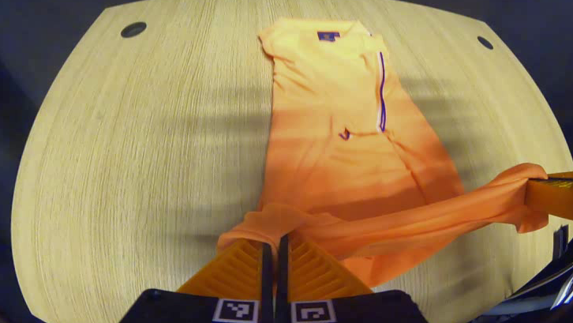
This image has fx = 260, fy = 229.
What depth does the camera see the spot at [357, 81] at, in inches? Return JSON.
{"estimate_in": 12.5}
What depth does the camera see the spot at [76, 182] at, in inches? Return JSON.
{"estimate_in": 9.5}
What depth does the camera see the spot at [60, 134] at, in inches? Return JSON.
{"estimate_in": 10.6}
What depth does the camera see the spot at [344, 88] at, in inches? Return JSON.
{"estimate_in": 12.3}
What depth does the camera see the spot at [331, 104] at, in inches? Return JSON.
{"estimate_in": 11.8}
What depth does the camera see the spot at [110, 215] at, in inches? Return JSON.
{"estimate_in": 9.1}
